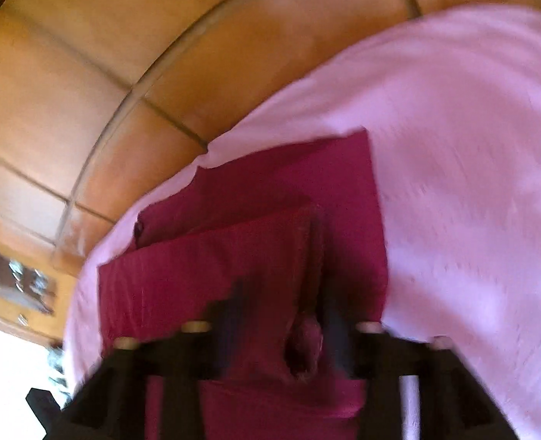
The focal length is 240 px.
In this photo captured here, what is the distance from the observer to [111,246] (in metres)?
0.415

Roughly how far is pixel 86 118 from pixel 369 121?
40.7 centimetres

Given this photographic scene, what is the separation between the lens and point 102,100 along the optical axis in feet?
0.850

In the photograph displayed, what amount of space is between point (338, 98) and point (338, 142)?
0.226 feet

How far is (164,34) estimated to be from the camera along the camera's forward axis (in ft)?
0.650

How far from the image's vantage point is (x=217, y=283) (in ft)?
0.527

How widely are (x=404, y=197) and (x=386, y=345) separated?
0.323ft

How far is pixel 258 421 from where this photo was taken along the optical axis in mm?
115

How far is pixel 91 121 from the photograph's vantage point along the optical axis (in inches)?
11.20

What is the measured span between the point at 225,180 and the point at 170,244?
0.079 metres

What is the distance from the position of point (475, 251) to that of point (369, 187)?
0.080 metres

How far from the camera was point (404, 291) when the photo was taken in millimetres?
112

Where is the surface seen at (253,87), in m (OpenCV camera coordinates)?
(-0.024, -0.173, 0.276)

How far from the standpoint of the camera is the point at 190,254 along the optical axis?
7.33 inches

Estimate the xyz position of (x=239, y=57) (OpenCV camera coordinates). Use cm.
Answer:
(-3.9, -19.6, 23.8)

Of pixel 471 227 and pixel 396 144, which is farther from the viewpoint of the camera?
pixel 396 144

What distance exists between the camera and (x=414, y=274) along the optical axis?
11.2cm

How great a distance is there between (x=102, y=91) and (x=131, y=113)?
0.063 metres

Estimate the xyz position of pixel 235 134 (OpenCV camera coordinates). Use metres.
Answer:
(-0.044, -0.106, 0.280)

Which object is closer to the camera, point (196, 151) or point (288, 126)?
point (288, 126)

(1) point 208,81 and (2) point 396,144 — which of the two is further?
(1) point 208,81

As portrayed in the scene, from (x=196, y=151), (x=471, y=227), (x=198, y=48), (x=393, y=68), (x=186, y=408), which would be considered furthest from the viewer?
(x=196, y=151)

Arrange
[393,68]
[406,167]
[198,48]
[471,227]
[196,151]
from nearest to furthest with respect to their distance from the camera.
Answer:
[471,227] < [406,167] < [393,68] < [198,48] < [196,151]
